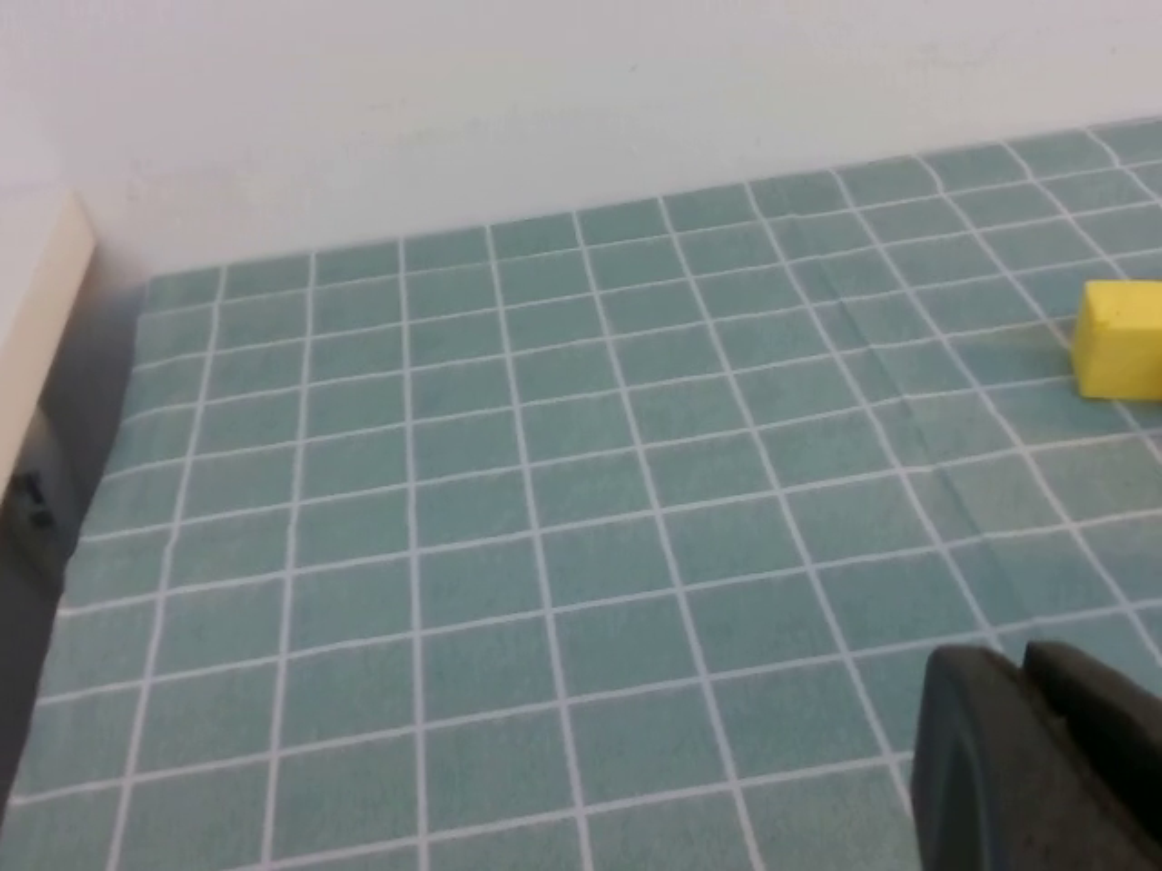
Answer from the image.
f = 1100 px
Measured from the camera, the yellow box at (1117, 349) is 43.6cm away.
